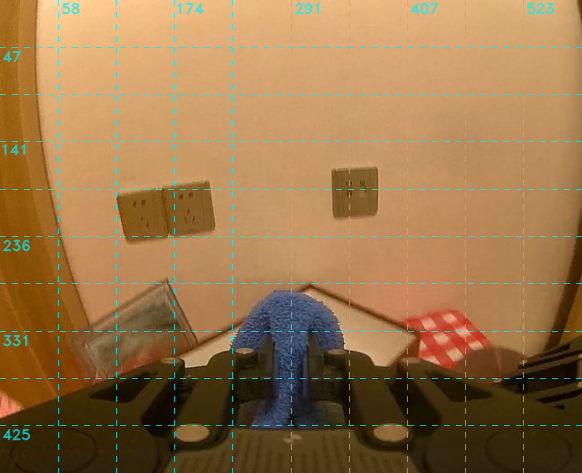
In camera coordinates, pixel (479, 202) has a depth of 0.641 meters.
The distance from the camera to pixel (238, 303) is 0.635 meters.
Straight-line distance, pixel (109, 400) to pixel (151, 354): 0.502 meters.
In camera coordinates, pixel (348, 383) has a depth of 0.083 meters.
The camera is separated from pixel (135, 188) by 0.539 meters.
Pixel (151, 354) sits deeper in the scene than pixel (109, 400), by 0.440 meters.
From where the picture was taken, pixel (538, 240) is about 0.707 meters away.
